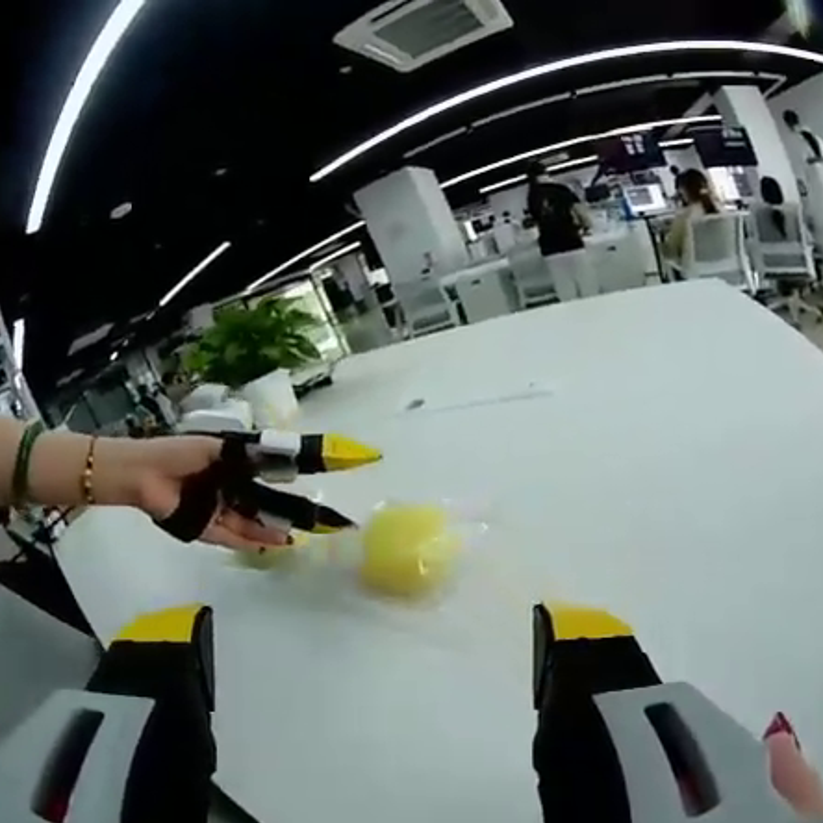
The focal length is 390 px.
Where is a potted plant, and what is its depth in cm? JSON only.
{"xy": [249, 354], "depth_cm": 88.7}
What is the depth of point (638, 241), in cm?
223.0
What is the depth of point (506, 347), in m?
0.782
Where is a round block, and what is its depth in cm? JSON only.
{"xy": [405, 553], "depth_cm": 28.7}
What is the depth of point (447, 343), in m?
1.012
